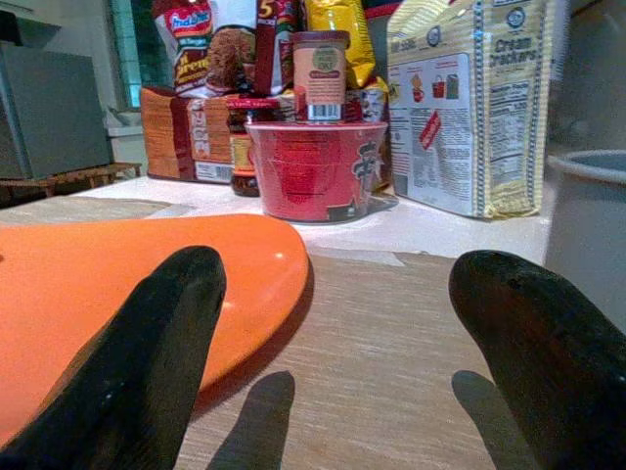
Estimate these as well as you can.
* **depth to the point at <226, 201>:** 44.2 cm
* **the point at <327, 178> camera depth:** 33.0 cm
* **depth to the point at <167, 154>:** 54.1 cm
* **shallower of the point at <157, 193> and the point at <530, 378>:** the point at <530, 378>
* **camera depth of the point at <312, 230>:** 33.0 cm
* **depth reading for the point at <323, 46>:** 34.7 cm
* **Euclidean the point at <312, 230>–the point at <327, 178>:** 4.5 cm
